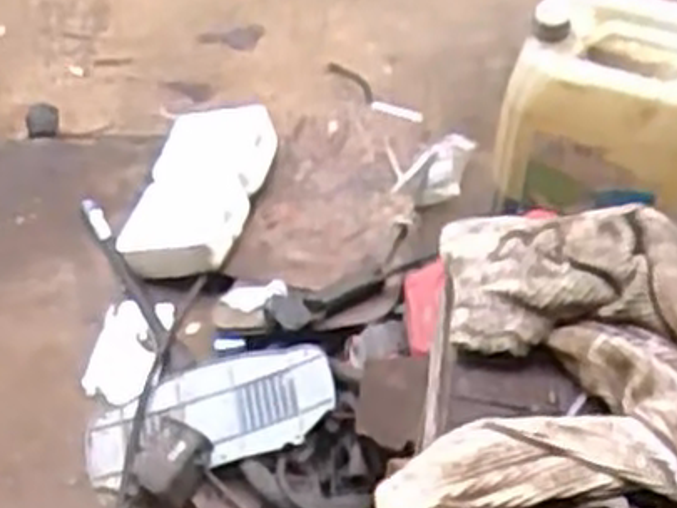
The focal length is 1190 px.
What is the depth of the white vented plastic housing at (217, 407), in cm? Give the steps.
Edges: (84, 450), (335, 384)
True size ~ 35.2 cm
Size in pixels = sqrt((335 - 84)**2 + (450 - 384)**2) = 260 px
Distance = focal length * true size / size in pixels = 1190 * 35.2 / 260 = 161.1 cm
